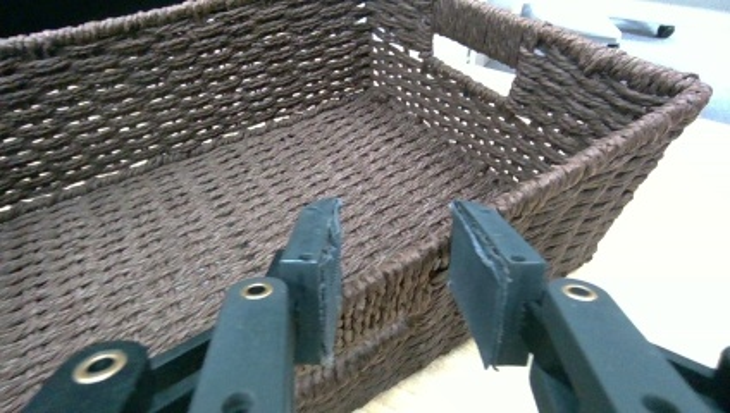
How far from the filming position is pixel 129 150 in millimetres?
303

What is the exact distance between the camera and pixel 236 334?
5.9 cm

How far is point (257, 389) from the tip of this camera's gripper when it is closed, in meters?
0.07

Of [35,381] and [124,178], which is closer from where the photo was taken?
[35,381]

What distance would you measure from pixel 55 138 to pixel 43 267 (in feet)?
0.32

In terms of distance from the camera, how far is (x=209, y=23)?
0.30 m

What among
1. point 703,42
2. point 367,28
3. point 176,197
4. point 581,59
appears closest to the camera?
point 581,59

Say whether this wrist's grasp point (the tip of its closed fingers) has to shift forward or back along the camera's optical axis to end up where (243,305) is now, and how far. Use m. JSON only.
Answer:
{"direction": "back", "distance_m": 0.046}

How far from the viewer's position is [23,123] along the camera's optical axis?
0.27m

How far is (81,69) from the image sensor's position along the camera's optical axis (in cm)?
27.0

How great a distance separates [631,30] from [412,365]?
2.18m

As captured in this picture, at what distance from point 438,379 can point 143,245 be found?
210 millimetres

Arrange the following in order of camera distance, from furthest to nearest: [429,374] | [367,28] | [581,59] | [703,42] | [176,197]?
[703,42], [367,28], [176,197], [581,59], [429,374]

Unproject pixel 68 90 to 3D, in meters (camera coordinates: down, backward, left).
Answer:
(-0.084, -0.270, 0.216)

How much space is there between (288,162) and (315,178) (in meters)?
0.03

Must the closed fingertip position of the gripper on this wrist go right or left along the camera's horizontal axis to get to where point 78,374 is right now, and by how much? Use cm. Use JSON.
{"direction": "left", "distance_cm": 4.9}

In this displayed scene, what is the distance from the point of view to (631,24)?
1780 millimetres

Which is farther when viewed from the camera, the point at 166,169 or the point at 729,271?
the point at 166,169

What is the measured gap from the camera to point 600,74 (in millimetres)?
223

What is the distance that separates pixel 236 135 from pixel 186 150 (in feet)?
0.14

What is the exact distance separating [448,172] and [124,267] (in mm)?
241

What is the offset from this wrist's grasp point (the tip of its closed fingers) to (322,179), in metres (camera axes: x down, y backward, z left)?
(-0.027, -0.185, 0.042)

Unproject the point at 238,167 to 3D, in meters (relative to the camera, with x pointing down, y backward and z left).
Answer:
(-0.032, -0.309, 0.104)

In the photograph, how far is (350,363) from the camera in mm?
153

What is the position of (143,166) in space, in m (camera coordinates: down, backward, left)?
(-0.033, -0.308, 0.182)

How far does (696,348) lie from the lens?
0.660 ft

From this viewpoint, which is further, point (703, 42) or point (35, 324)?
point (703, 42)
